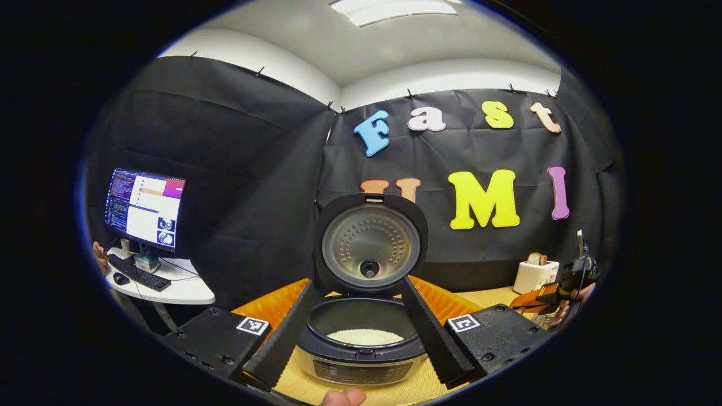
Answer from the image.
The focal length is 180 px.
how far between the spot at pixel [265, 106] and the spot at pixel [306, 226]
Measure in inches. 33.2 in
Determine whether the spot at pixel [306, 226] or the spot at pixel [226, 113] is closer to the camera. the spot at pixel [226, 113]
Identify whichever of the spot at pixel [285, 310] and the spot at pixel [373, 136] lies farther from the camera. the spot at pixel [373, 136]
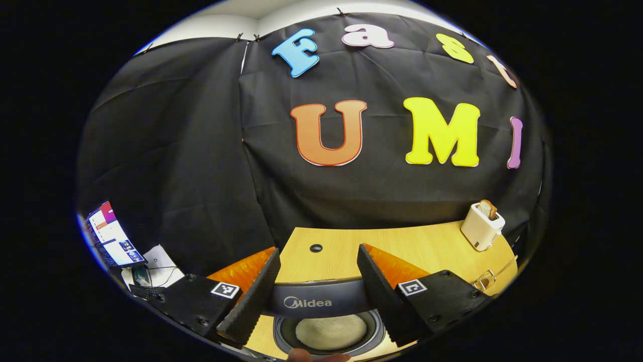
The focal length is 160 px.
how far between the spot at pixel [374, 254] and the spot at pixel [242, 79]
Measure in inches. 39.5 in
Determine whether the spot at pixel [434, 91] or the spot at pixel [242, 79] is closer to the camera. the spot at pixel [434, 91]
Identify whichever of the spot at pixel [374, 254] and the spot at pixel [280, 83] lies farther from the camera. the spot at pixel [280, 83]
